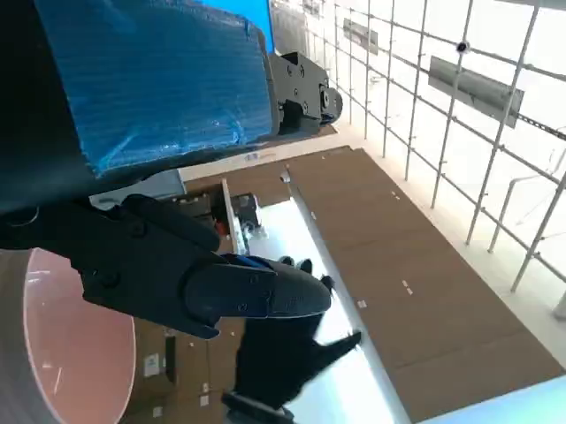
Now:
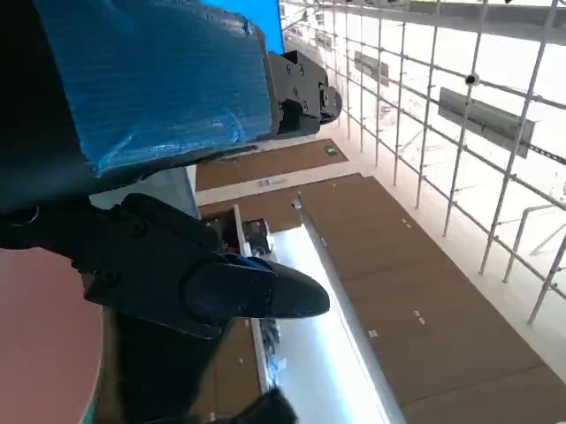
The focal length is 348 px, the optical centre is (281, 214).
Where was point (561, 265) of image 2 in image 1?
[544, 234]
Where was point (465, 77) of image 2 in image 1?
[456, 45]
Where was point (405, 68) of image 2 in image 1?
[395, 36]
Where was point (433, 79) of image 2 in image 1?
[424, 47]
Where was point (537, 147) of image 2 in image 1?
[526, 117]
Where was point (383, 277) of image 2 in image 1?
[372, 249]
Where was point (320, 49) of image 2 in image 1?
[308, 17]
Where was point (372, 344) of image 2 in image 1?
[361, 315]
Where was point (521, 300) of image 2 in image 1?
[505, 269]
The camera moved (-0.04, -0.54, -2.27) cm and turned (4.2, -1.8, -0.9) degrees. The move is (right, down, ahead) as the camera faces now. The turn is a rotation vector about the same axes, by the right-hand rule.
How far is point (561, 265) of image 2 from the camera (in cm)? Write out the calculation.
Match in image 1: (544, 234)
Lens distortion: small
Without the rotation = (544, 234) rotated by (-4.2, 1.8, 0.9) degrees = (563, 265)
Disparity in x = 563 - 561 = 2 px, too small to triangulate
Depth ≈ 247.5 cm
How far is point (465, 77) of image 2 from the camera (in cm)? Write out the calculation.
Match in image 1: (456, 45)
Lens distortion: small
Without the rotation = (456, 45) rotated by (-4.2, 1.8, 0.9) degrees = (466, 76)
Disparity in x = 466 - 465 = 1 px, too small to triangulate
Depth ≈ 303.5 cm
